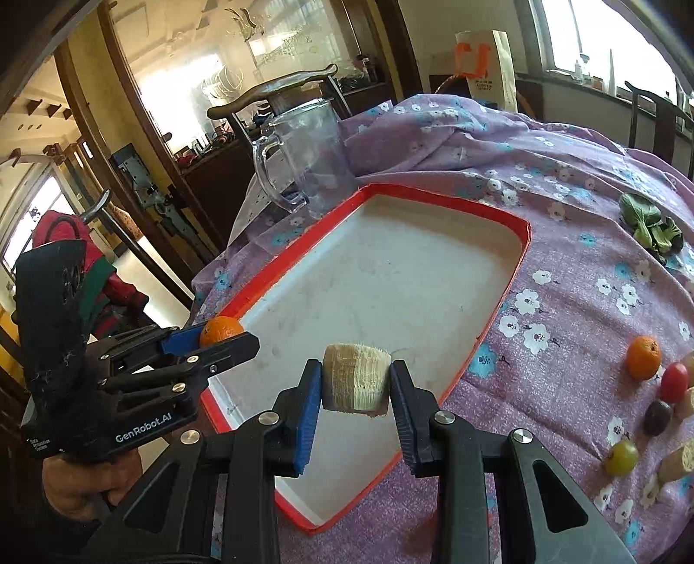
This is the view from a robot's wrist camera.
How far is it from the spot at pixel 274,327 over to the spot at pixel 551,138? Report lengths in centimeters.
65.5 cm.

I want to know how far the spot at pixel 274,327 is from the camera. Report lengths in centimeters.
25.0 cm.

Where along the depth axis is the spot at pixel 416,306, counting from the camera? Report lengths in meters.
0.221 m.

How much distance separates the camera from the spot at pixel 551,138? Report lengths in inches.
15.1 in.

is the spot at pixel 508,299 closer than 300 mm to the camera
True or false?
True.

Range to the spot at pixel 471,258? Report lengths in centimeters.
23.4 cm.

